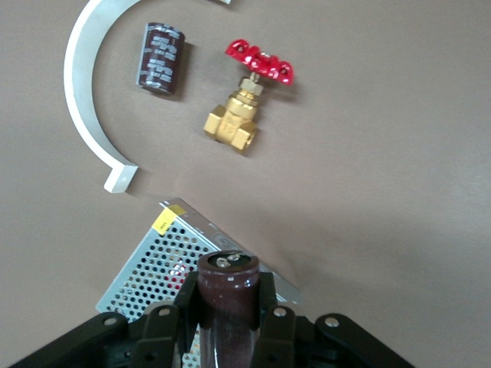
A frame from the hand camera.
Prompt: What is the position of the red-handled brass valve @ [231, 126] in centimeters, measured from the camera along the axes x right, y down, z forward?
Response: -1.2, -4.5, 21.9

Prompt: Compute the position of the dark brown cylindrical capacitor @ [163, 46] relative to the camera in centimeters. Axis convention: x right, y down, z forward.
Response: -6.2, -10.3, 21.7

